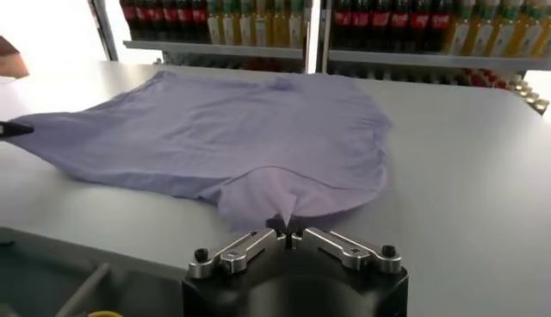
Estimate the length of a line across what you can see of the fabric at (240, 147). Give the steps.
Real size ≈ 54.7 cm
Edges: (12, 143), (383, 151)
Apparent size = √((383 - 12)² + (151 - 143)²) = 371 px
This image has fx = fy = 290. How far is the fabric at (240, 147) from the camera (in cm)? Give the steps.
Depth = focal length × real size / apparent size = 290 × 54.7 / 371 = 42.8 cm
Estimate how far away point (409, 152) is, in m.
0.451
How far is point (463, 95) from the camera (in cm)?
62.3
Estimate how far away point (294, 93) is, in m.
0.636
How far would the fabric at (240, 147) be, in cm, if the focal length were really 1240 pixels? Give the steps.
Depth = focal length × real size / apparent size = 1240 × 54.7 / 371 = 182.8 cm
